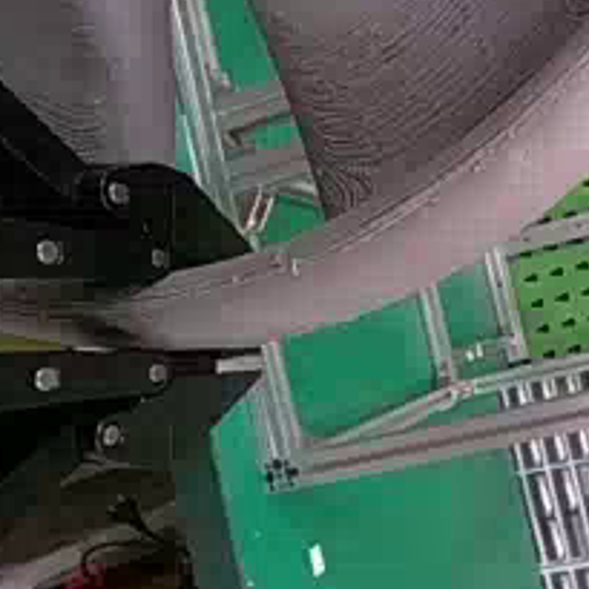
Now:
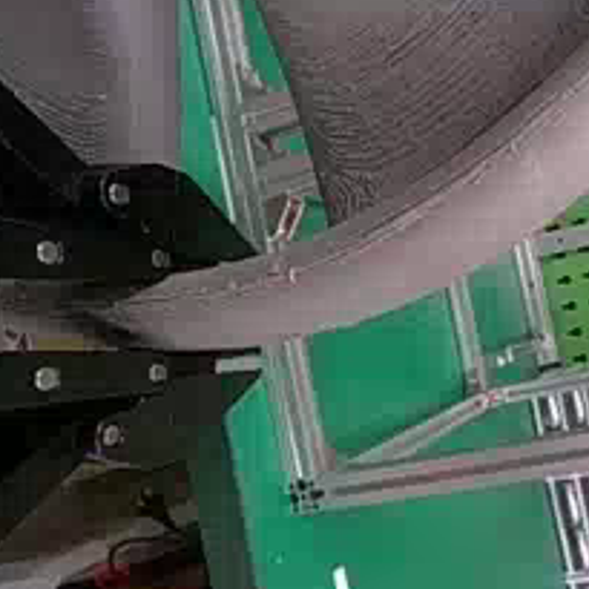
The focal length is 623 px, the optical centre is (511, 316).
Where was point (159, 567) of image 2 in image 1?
[134, 571]
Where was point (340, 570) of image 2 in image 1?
[316, 547]
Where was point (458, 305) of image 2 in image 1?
[428, 307]
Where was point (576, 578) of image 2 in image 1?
[549, 568]
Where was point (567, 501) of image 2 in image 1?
[539, 492]
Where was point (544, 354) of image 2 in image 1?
[513, 351]
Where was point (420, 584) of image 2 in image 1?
[396, 566]
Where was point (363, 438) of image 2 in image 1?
[339, 423]
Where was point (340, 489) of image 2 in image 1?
[317, 466]
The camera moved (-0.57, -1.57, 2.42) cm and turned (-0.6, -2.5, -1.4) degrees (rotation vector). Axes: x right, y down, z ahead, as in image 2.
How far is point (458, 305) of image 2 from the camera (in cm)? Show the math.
Match in image 1: (428, 307)
Lens distortion: small
Without the rotation = (428, 307) rotated by (0.6, 2.5, 1.4) degrees = (456, 299)
Disparity in y = 299 - 305 = -6 px, too small to triangulate
Depth by eye: about 75.0 cm
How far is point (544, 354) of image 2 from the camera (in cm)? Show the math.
Match in image 1: (513, 351)
Lens distortion: small
Without the rotation = (513, 351) rotated by (0.6, 2.5, 1.4) degrees = (539, 345)
Disparity in y = 345 - 354 = -9 px, too small to triangulate
Depth by eye: about 114.1 cm
